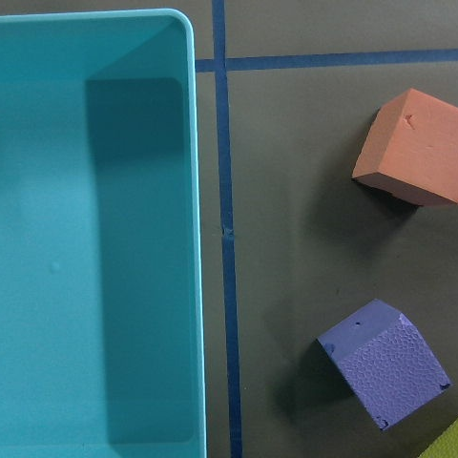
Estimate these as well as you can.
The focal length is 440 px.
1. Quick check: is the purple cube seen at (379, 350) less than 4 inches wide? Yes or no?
Yes.
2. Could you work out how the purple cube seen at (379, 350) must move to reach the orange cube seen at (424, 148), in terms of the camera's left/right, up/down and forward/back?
Right 1.1 inches, up 5.5 inches and back 0.3 inches.
